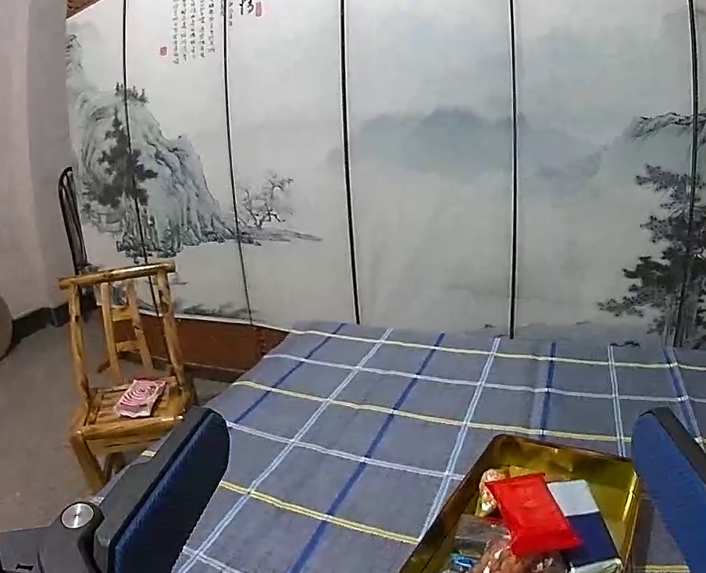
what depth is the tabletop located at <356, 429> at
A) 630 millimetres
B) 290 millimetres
A
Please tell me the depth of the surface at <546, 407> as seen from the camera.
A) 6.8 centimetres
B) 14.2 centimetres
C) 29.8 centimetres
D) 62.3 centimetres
D
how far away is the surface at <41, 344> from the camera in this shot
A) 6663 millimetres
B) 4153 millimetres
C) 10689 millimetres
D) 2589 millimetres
D
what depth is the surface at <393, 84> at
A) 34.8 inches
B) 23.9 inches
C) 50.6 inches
C
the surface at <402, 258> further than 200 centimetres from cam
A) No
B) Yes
A
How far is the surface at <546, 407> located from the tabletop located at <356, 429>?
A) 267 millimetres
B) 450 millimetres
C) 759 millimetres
A
